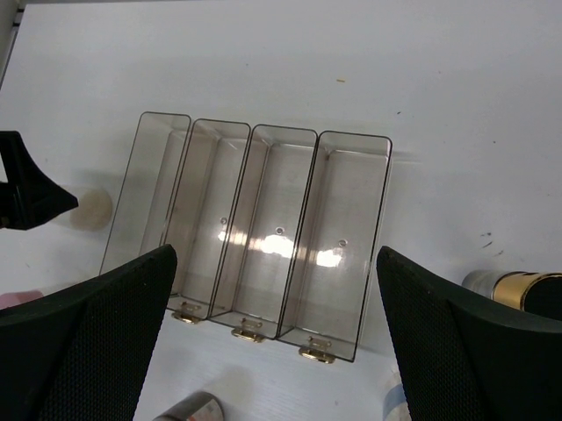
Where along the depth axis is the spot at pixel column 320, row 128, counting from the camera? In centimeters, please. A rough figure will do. 44 cm
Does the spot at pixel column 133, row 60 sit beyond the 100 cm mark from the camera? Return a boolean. false
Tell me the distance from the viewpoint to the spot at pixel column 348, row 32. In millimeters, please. 449 mm
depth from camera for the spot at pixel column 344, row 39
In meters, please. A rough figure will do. 0.45 m
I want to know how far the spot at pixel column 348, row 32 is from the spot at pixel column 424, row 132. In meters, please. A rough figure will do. 0.17 m
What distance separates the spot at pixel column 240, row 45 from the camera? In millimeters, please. 491 mm
